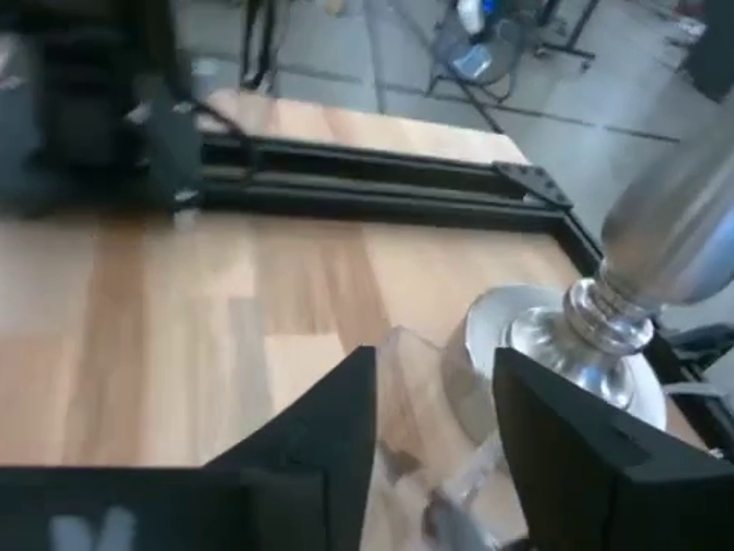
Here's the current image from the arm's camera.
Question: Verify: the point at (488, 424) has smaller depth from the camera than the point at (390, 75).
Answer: Yes.

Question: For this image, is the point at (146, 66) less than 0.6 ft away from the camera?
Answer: No.

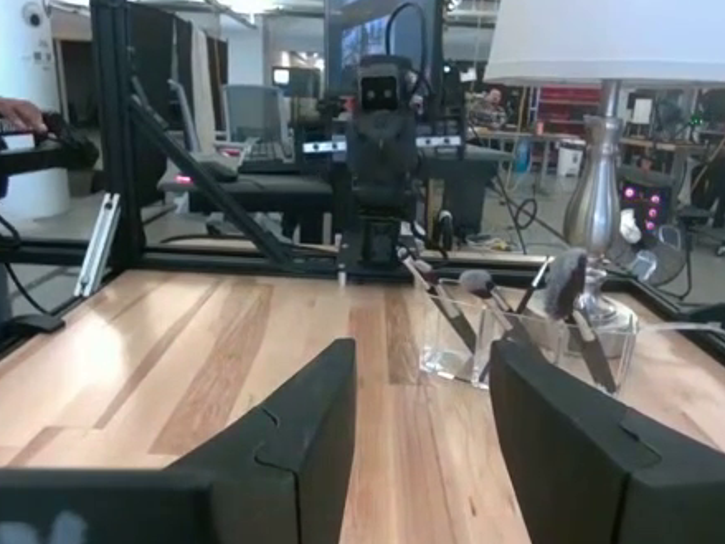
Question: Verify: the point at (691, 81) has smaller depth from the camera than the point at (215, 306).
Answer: Yes.

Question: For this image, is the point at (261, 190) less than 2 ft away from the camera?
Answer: No.

